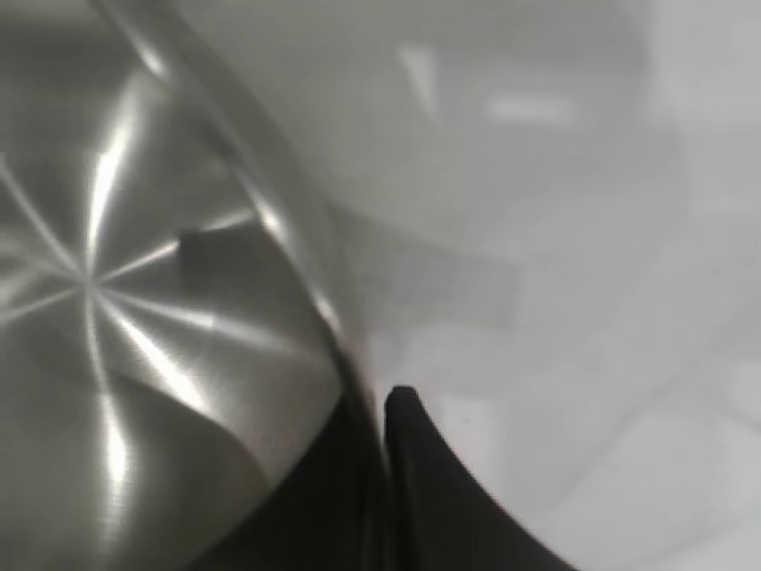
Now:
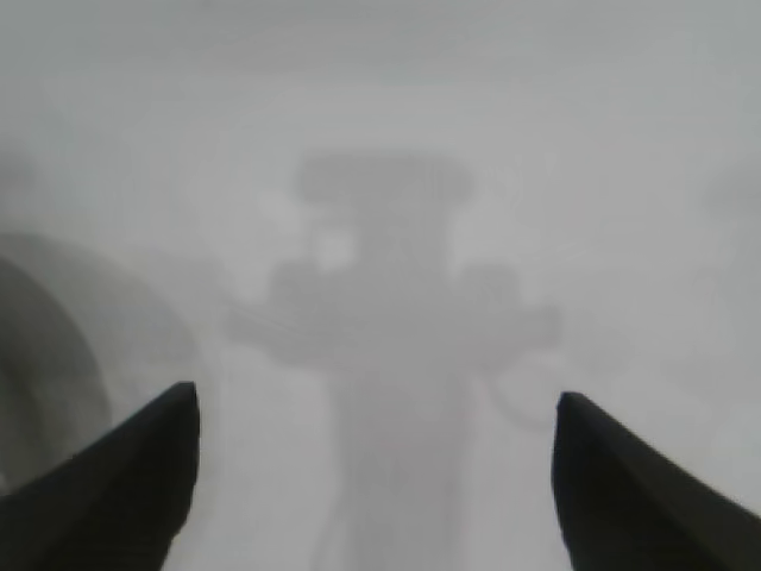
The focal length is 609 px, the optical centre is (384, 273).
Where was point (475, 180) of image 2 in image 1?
out of view
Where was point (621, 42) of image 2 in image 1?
out of view
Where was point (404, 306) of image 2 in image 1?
out of view
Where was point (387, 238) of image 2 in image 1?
out of view
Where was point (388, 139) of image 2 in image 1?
out of view
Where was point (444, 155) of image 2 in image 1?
out of view
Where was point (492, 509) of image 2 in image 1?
out of view
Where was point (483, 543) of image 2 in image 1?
out of view
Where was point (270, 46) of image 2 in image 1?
out of view
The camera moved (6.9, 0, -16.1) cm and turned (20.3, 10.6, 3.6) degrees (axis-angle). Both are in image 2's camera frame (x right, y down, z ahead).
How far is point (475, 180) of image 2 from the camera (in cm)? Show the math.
In image 1: out of view, so can't triangulate
Estimated depth ≈ 29.4 cm
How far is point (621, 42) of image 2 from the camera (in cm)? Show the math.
In image 1: out of view, so can't triangulate
Estimated depth ≈ 28.5 cm
